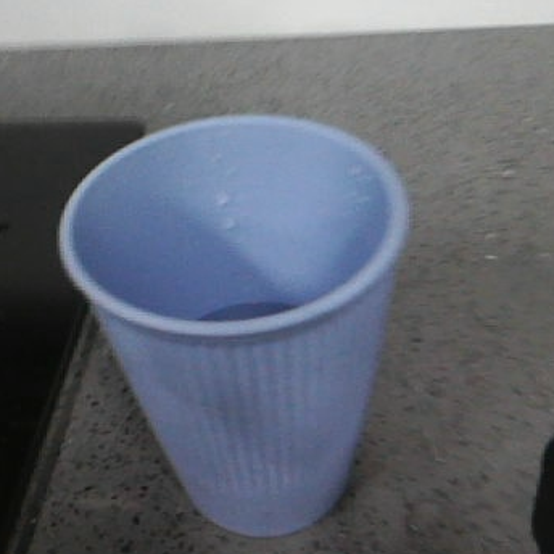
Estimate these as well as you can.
how much further does the gripper need to advance to be level with the pale blue cup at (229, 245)
(Unit: cm) Round it.
13
